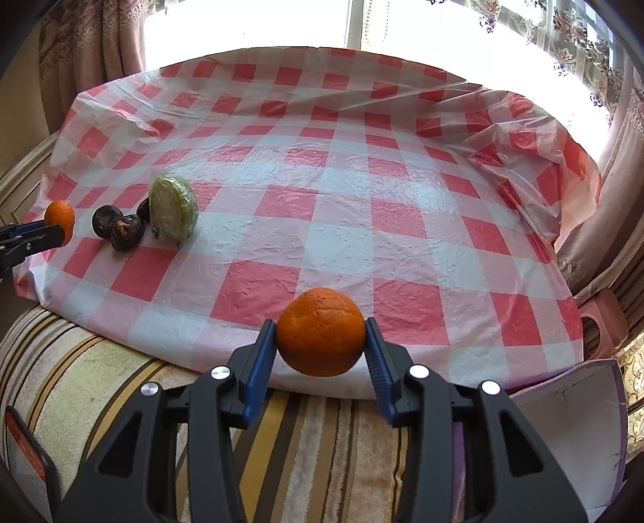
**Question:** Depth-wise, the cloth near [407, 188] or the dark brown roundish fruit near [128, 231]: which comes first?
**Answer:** I'd say the dark brown roundish fruit.

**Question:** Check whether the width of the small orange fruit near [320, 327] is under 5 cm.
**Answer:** Yep.

